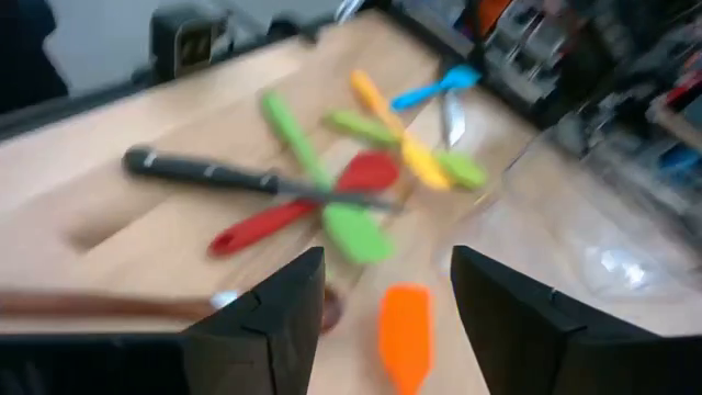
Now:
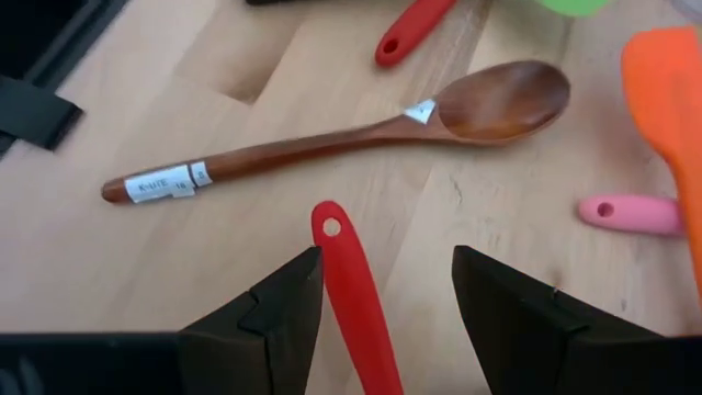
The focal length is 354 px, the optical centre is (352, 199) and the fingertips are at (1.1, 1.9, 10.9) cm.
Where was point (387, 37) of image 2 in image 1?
[225, 232]
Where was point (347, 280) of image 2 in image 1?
out of view
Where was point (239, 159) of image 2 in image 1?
[33, 300]
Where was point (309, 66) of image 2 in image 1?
[154, 236]
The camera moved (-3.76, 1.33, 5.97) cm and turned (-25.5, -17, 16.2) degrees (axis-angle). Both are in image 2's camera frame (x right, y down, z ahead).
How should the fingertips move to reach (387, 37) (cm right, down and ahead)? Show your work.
Match in image 1: (225, 232)
Lens distortion: small
With the camera's turn undone = (225, 232) rotated by (25.5, 17, -16.2) degrees = (324, 93)
Parallax in x = 324 − 387 = -63 px
Pixels from centre = 324 − 352 = -28 px
Depth = (focal length × move right − pixels from centre × move ahead) ÷ parallax = (354 × (-3.76) − (-28) × 5.97) ÷ (-63) = (-1331.04 − (-167.16)) ÷ (-63) = -1163.88 ÷ (-63) = 18.5 cm
Right of the camera = (x − centre x) × depth ÷ focal length = (387 − 352) × 18.5 ÷ 354 = 1.8 cm
Down from the camera = (y − centre y) × depth ÷ focal length = (37 − 199) × 18.5 ÷ 354 = -8.5 cm
Offset = (right, down, depth) − fingertips = (1.8, -8.5, 18.5) − (1.1, 1.9, 10.9) = (0.7, -10.4, 7.6) cm
Between the fingers? no
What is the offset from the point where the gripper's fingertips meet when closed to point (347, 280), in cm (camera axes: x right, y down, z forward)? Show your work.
Match in image 1: out of view, so can't triangulate
Estimated depth ≈ 13.4 cm
Right of the camera = (x − centre x) × depth ÷ focal length = (347 − 352) × 13.4 ÷ 354 = -0.2 cm
Down from the camera = (y − centre y) × depth ÷ focal length = (280 − 199) × 13.4 ÷ 354 = 3.1 cm
Offset = (right, down, depth) − fingertips = (-0.2, 3.1, 13.4) − (1.1, 1.9, 10.9) = (-1.3, 1.2, 2.5) cm
Between the fingers? no
